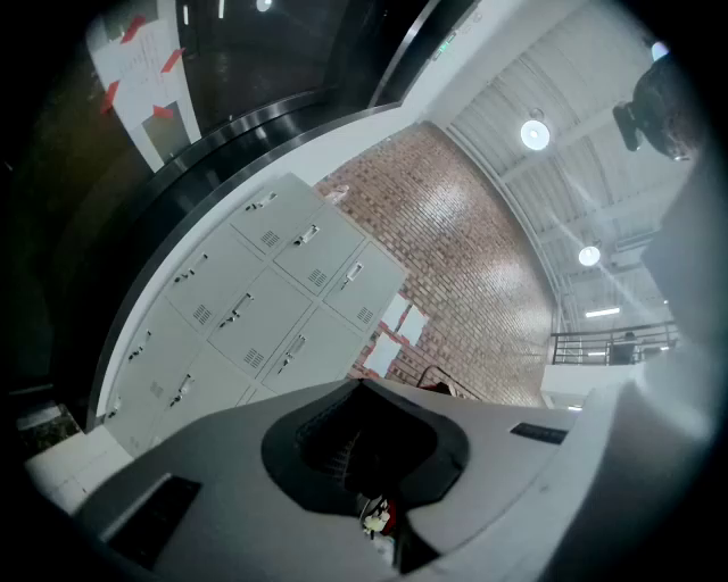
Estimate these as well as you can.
From this vantage point, how far off is the spot at pixel (388, 161)?
Answer: 167 centimetres
How far off is the spot at pixel (282, 196) from whoever took this picture?
Answer: 75 centimetres
How far is the spot at pixel (437, 309) from where the picture was taken?
Answer: 152 centimetres
Compute the depth of the spot at pixel (363, 192) in camera coordinates.
Answer: 145 centimetres
Work out which of the spot at pixel (479, 327) and the spot at pixel (267, 200) is closer to the camera.
Answer: the spot at pixel (267, 200)
